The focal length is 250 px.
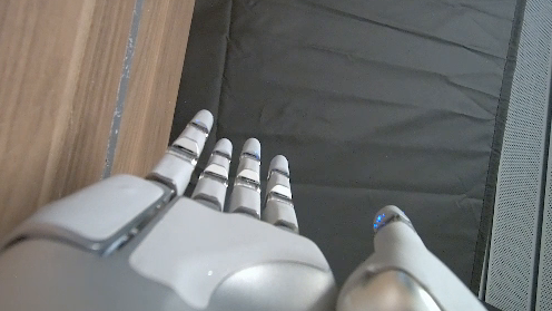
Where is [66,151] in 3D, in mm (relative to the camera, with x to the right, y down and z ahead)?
(-149, -3, 170)

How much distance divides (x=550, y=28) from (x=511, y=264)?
3.268 ft

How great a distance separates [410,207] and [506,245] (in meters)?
0.957

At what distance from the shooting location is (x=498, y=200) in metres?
1.255

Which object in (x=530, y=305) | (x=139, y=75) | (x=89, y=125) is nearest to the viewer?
(x=89, y=125)

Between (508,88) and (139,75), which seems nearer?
(139,75)

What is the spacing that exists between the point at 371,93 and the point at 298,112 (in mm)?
190

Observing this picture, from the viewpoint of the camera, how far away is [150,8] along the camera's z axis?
282 mm

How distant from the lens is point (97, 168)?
0.219 m

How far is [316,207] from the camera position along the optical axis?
0.593m

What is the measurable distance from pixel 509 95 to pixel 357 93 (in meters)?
0.458

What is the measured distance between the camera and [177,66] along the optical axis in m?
0.460

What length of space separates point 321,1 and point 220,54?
0.856 ft

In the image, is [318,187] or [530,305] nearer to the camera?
[318,187]

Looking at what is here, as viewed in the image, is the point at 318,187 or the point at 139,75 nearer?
the point at 139,75

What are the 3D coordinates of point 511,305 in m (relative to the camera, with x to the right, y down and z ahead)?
(1.066, 0.631, 1.162)

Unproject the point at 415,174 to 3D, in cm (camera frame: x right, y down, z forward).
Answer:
(36.1, 4.5, 65.6)

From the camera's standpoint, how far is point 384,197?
0.638 meters

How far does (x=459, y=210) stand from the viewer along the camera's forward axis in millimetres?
694

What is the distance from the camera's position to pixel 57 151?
160 millimetres

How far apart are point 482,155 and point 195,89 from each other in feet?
2.530

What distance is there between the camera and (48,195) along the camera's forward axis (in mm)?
159

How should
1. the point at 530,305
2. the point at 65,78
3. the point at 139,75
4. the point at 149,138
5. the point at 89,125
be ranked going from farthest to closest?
the point at 530,305 > the point at 149,138 > the point at 139,75 > the point at 89,125 > the point at 65,78
